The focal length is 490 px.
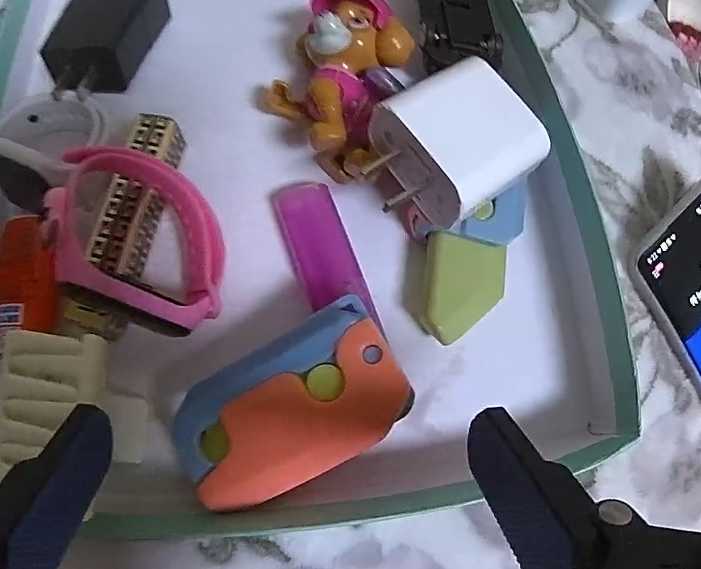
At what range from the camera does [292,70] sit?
0.643 ft

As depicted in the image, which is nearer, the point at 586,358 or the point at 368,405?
the point at 368,405

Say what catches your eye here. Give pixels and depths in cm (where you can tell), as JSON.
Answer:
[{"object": "black charger", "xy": [109, 29], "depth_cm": 15.8}, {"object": "pink watch band", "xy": [149, 229]}, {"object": "white charger", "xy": [461, 141], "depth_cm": 13.7}, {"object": "teal-rimmed white tray", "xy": [609, 294], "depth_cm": 15.8}]

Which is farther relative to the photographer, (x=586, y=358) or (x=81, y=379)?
(x=586, y=358)

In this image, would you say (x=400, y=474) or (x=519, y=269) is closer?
(x=400, y=474)

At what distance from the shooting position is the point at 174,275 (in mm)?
168

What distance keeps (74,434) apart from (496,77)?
155mm

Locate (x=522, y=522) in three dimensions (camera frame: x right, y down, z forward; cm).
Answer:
(3.5, 4.6, 8.4)

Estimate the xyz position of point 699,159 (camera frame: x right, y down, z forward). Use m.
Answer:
(0.194, -0.065, 0.214)

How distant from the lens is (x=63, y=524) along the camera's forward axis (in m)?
0.074

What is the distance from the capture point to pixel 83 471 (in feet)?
0.276

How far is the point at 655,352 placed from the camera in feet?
0.596

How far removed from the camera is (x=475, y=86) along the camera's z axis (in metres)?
0.143

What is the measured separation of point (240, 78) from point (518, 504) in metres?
0.186

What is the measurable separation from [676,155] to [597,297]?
11.9 cm

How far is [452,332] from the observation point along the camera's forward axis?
6.36 inches

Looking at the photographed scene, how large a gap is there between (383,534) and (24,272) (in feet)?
0.502

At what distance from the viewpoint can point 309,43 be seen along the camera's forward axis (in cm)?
17.0
